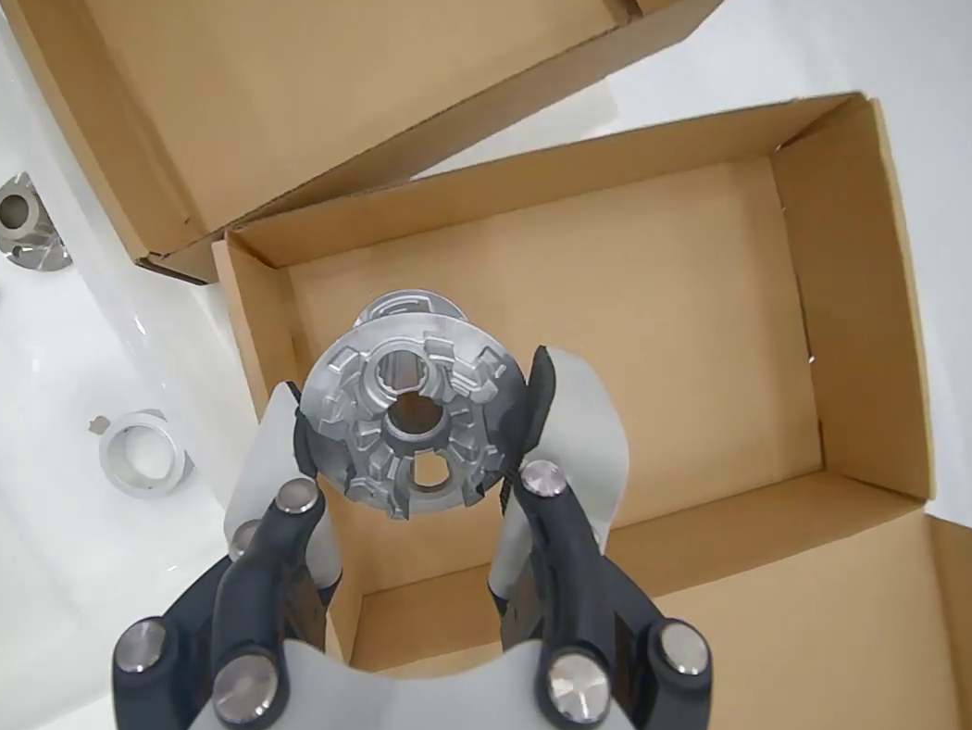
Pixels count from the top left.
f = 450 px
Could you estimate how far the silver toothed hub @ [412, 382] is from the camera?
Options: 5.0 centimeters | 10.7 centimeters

10.7 centimeters

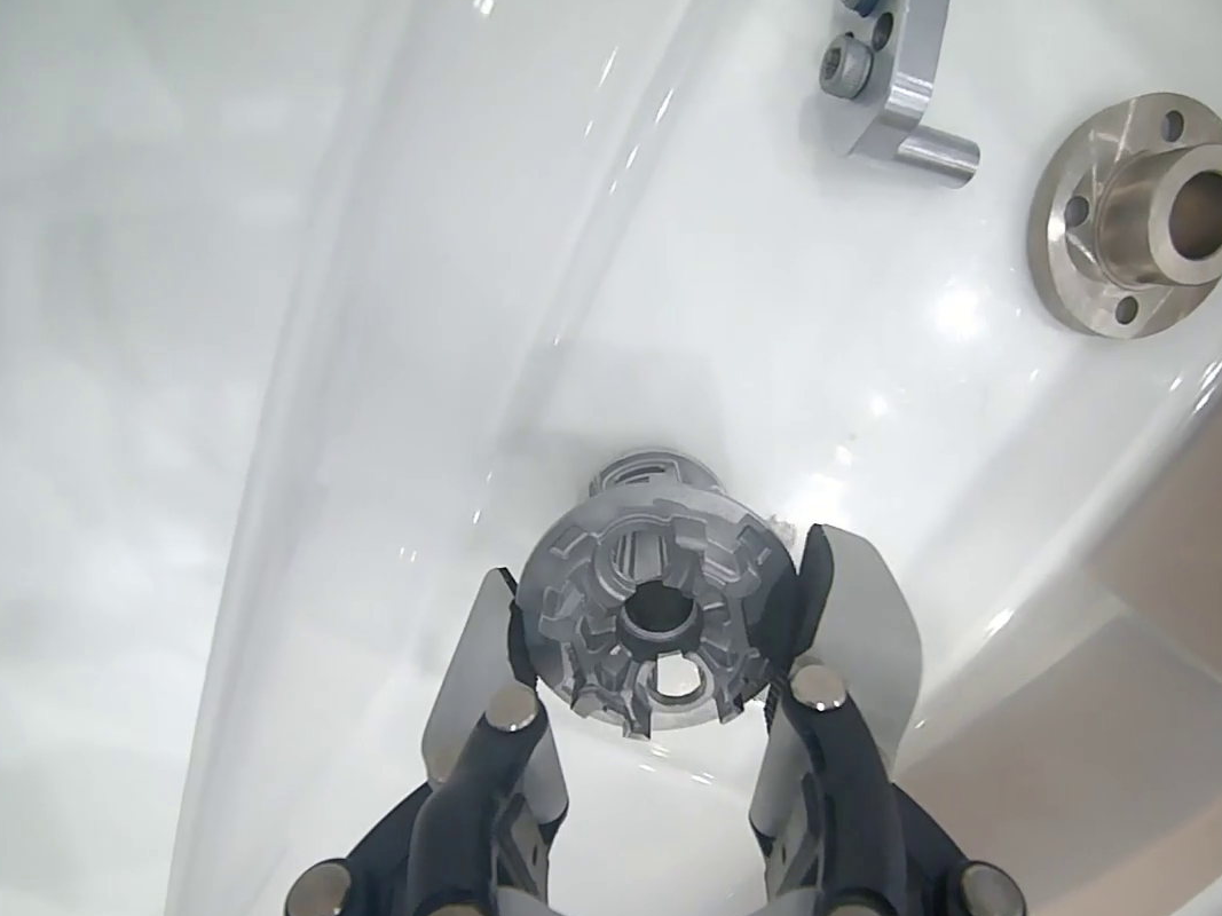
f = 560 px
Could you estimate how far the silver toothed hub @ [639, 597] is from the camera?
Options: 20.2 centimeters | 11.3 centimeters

11.3 centimeters

